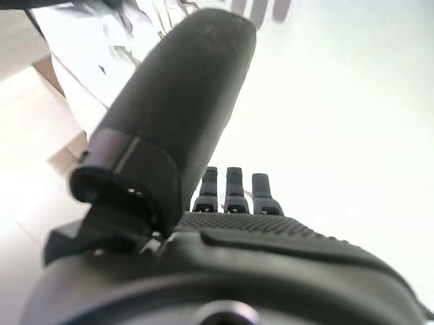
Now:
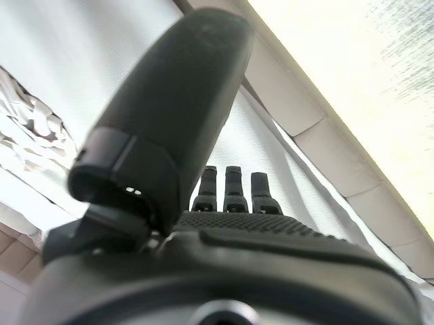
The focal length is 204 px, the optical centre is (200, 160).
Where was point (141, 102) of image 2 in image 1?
on the gripper
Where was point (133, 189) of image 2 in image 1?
on the gripper
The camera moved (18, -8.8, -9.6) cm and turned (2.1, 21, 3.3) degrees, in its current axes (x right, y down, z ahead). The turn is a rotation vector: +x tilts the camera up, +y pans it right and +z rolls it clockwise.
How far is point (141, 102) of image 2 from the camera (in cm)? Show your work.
Match in image 1: it moves with the camera, so can't triangulate
Depth ≈ 5.3 cm
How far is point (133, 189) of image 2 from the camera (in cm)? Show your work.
Match in image 1: it moves with the camera, so can't triangulate
Depth ≈ 4.6 cm
